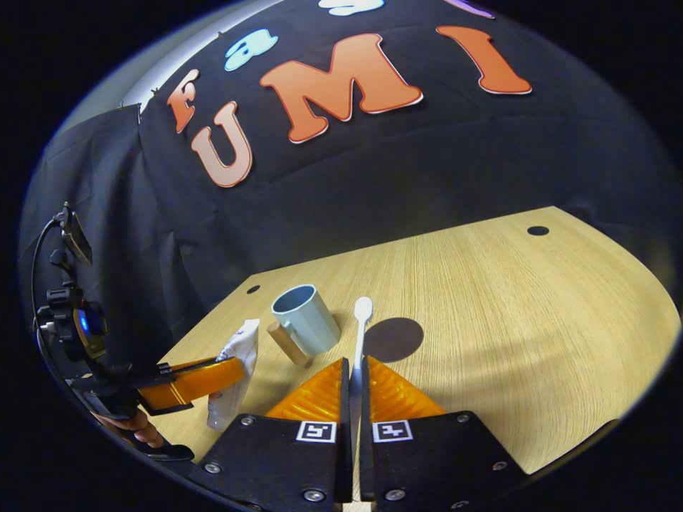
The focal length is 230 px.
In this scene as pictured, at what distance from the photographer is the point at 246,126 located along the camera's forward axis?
0.538m

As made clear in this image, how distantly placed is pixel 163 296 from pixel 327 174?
0.896m

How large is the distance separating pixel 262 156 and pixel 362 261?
46.2cm

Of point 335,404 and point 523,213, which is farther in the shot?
point 523,213

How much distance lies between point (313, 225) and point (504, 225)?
546mm

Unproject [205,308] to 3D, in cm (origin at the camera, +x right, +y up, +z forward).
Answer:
(-69.2, -29.3, 98.3)

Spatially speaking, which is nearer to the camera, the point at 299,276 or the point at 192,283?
the point at 299,276

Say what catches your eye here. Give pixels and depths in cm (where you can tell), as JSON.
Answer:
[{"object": "coaster", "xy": [393, 338], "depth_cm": 29.8}, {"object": "white toothbrush", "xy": [362, 318]}, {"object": "cup", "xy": [307, 321], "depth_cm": 29.7}, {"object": "toothpaste", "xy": [248, 345]}]

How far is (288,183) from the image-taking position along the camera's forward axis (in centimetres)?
62.7

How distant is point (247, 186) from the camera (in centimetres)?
67.2

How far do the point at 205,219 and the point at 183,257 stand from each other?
264 mm

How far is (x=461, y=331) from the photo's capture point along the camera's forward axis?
25.3 centimetres

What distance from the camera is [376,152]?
50.0cm

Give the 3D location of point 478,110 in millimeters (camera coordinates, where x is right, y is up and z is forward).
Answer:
(302, 379, 339)

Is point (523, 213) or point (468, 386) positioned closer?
point (468, 386)

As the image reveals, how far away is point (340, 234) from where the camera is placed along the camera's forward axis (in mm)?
688

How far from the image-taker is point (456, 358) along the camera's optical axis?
217 millimetres

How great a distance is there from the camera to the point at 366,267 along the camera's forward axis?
56.1cm
